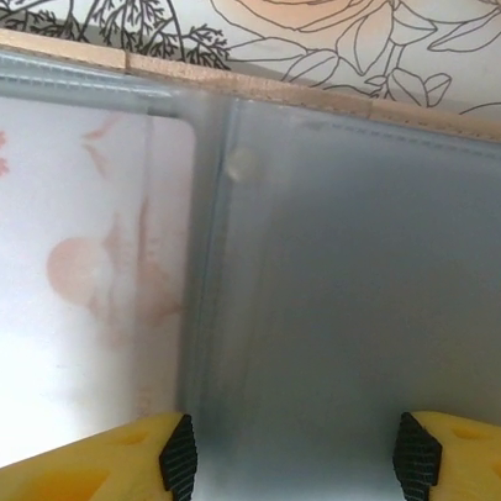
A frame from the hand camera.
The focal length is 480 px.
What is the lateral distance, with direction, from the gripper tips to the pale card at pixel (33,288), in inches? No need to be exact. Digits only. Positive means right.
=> -2
